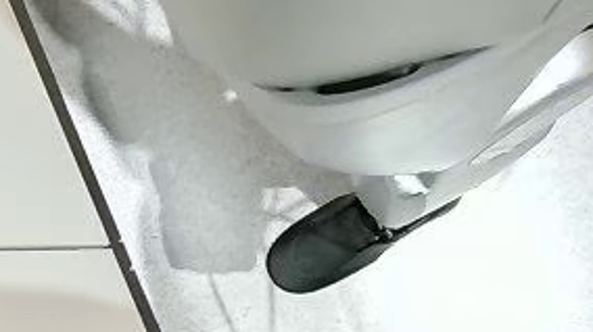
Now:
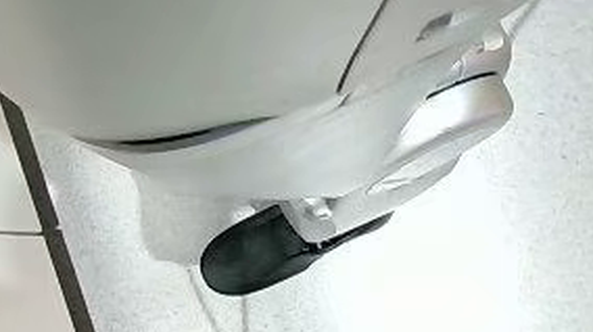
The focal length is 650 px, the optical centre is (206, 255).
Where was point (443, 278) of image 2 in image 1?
[522, 257]
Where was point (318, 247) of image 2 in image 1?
[389, 235]
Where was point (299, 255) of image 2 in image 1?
[370, 246]
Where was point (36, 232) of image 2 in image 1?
[103, 246]
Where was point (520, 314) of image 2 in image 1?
out of view
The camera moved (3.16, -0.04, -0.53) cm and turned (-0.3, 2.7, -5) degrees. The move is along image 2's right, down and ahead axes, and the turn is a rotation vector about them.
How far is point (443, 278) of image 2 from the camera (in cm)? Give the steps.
Match in image 1: (522, 257)
Lens distortion: too large to triangulate
Estimated depth ≈ 59.0 cm
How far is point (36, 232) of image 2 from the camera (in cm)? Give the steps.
Match in image 1: (103, 246)
Lens distortion: small
With the camera's turn undone = (103, 246) rotated by (0.3, -2.7, 5) degrees = (73, 232)
Shift in x = 73 - 36 = 37 px
Pixels from centre = 73 - 206 = -133 px
Depth = (focal length * move right - pixels from centre * move ahead) / shift = (650 * 3.16 - (-133) * (-0.53)) / 37 = (2054 - 70.49) / 37 = 1983.51 / 37 = 53.6 cm
